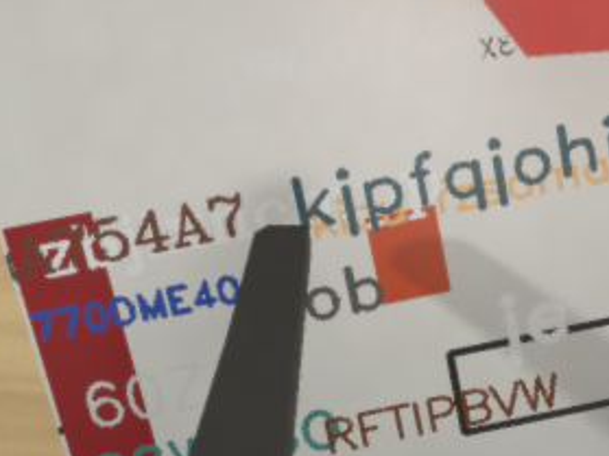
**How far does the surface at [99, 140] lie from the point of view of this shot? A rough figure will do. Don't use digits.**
One hundred fifty-five millimetres.

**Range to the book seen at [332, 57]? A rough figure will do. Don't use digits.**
One hundred fifty-one millimetres.

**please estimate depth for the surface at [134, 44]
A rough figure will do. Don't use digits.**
One hundred fifty-one millimetres.

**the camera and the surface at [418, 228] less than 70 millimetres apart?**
No.

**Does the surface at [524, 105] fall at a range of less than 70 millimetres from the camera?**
No.

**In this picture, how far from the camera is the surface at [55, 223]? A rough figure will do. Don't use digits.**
One hundred sixty millimetres.

